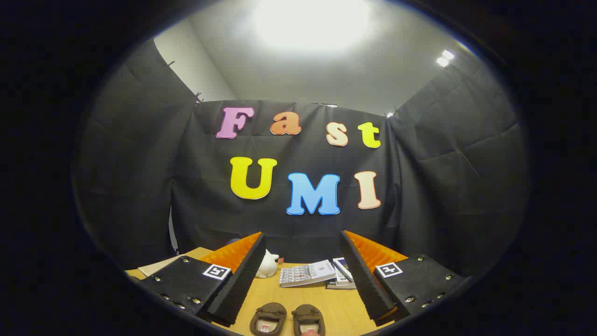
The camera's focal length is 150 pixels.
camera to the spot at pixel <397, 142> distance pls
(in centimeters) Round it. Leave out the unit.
102
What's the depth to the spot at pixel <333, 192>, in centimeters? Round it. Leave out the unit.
102
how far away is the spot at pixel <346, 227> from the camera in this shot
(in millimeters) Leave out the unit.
963
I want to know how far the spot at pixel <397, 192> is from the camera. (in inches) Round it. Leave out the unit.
37
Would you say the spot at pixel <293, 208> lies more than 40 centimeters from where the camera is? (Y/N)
Y
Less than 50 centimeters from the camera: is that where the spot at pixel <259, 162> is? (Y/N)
N
